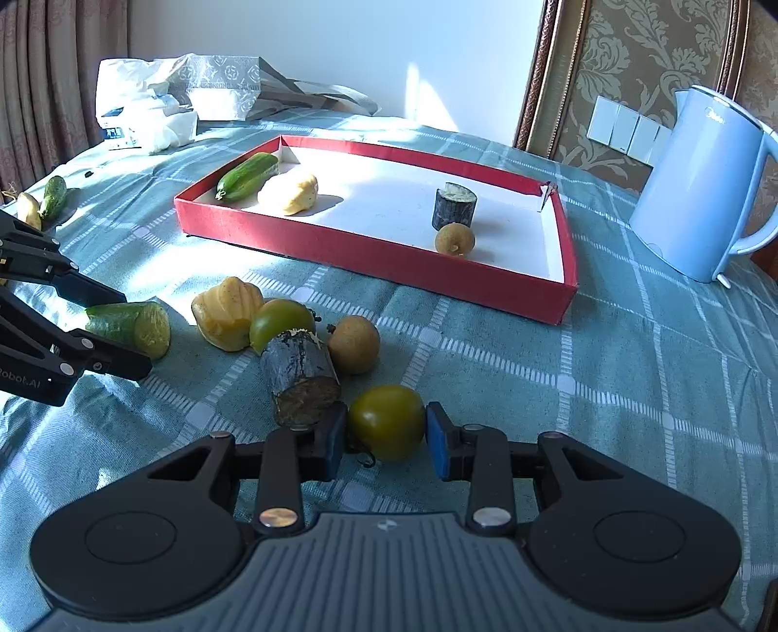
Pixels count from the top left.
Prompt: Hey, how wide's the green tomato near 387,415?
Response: I'd estimate 2.8 cm.

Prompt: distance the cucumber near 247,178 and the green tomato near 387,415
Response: About 27.2 cm.

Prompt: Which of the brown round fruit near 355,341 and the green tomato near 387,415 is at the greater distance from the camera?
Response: Looks like the brown round fruit.

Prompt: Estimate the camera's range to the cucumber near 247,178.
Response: About 30.2 cm.

